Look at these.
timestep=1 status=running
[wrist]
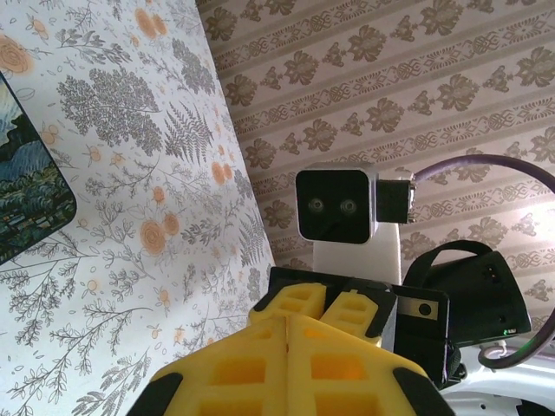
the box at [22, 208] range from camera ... 7 inches
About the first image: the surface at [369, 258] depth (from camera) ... 8 inches
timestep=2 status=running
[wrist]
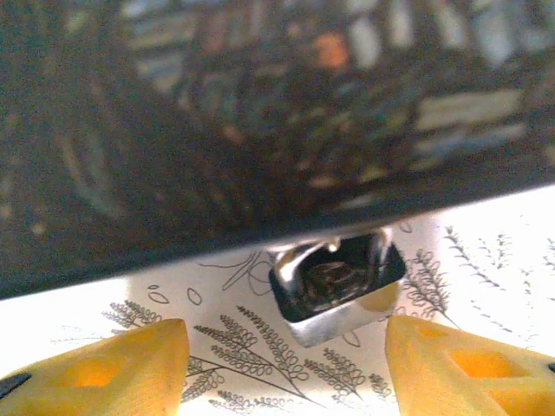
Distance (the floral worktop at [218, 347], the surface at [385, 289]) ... 2 inches
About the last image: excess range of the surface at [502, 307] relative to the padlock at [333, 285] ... 1 inch
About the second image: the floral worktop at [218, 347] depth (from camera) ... 4 inches
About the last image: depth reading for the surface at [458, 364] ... 3 inches
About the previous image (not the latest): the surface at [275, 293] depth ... 6 inches
